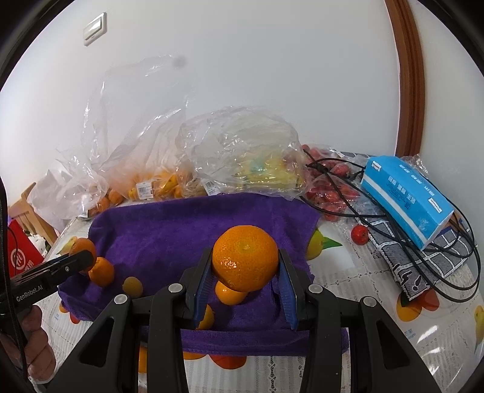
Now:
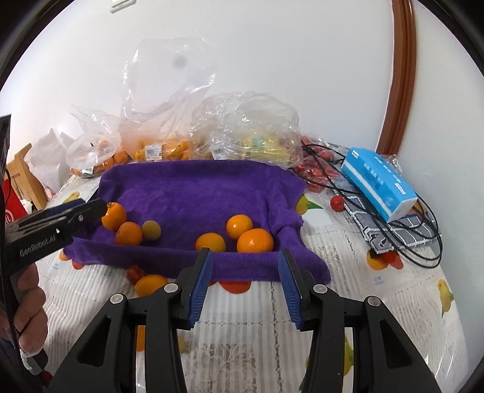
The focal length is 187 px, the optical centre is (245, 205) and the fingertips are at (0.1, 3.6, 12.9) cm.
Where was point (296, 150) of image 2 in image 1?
[301, 173]
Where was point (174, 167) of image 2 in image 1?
[165, 209]
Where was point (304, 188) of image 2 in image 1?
[317, 220]
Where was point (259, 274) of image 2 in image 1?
[257, 349]
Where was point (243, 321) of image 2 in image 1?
out of view
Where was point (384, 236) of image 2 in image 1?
[419, 273]
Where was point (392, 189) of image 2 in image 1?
[426, 208]
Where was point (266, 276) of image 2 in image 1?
[266, 351]
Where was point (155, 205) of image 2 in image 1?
[145, 255]
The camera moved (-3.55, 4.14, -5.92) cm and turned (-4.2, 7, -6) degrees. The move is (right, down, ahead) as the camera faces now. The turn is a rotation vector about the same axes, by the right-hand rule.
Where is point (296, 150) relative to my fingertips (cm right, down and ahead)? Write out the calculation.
Match in image 1: (301, 173)
Lens distortion: too large to triangulate
Depth by eye ~ 29.1 cm
Right of the camera ~ 8.4 cm
Down from the camera ~ -9.2 cm
From the fingertips = (right, down, depth) - fingertips = (8.4, -9.2, 29.1) - (0.1, 3.6, 12.9) = (8.3, -12.8, 16.2) cm
Between the fingers? no
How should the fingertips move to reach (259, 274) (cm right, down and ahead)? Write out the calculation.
Match in image 1: (257, 349)
Lens distortion: too large to triangulate
Depth by eye ~ 19.4 cm
Right of the camera ~ 1.5 cm
Down from the camera ~ 7.5 cm
From the fingertips = (right, down, depth) - fingertips = (1.5, 7.5, 19.4) - (0.1, 3.6, 12.9) = (1.4, 3.9, 6.5) cm
Between the fingers? no
